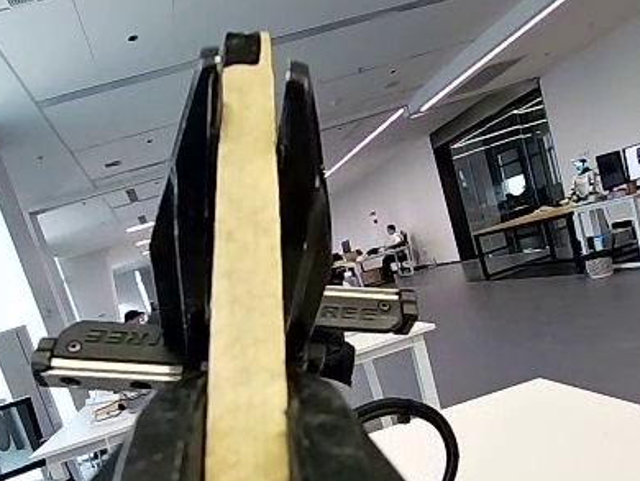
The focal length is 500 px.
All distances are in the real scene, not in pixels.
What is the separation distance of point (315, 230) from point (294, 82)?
2.9cm

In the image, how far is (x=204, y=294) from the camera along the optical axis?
105 mm

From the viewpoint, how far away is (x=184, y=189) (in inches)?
3.99

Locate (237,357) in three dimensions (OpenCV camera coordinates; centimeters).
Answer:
(-1.3, 1.8, 7.5)

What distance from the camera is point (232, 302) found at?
8.1 centimetres

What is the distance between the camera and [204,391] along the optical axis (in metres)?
0.07

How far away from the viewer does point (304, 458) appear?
0.202 feet

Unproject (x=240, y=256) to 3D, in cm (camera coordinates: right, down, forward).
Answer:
(-1.4, 0.3, 8.7)

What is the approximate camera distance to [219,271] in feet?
0.28

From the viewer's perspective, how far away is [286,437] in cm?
6.7

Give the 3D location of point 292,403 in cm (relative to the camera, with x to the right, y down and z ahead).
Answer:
(-0.4, 2.4, 7.2)

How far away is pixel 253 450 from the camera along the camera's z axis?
6.5 cm

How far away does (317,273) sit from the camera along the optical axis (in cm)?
10.8
